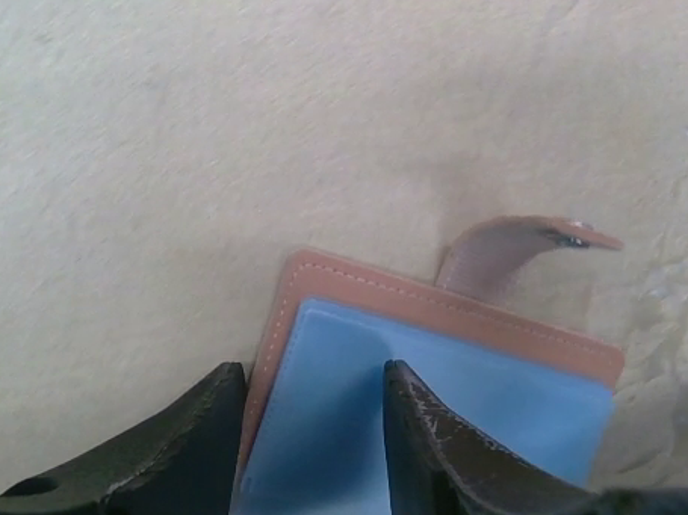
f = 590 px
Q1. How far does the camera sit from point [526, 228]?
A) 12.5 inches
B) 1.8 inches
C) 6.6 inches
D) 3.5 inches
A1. C)

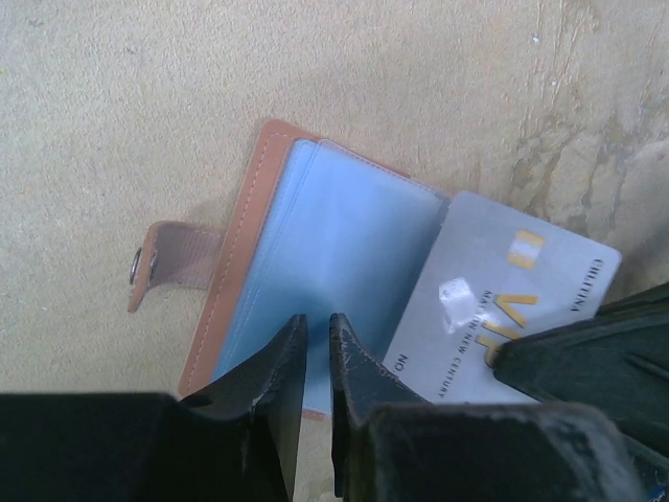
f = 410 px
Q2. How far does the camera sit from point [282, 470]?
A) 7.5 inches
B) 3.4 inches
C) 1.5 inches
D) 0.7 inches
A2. B)

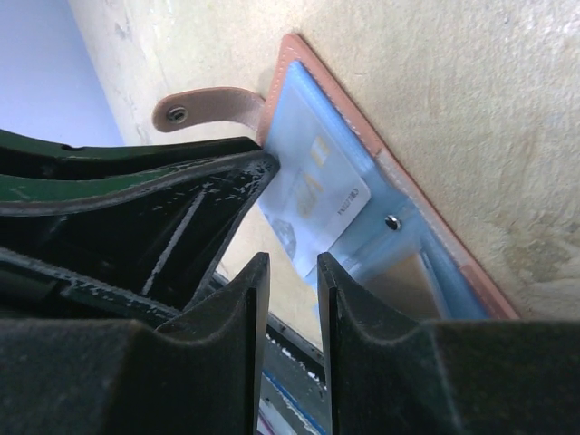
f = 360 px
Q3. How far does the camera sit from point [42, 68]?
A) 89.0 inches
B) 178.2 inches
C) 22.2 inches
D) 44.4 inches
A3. C)

